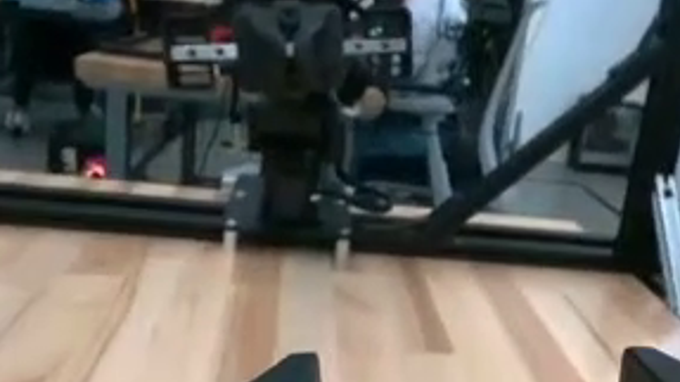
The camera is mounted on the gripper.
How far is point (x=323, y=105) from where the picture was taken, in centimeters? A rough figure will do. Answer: 72 cm
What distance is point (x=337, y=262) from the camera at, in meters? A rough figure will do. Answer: 0.74 m
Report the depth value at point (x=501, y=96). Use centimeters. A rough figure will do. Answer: 256 cm
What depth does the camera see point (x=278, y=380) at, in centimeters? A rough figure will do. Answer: 9 cm
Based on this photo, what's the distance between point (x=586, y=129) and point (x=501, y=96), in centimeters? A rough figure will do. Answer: 181 cm
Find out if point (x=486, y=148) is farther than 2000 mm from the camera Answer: yep
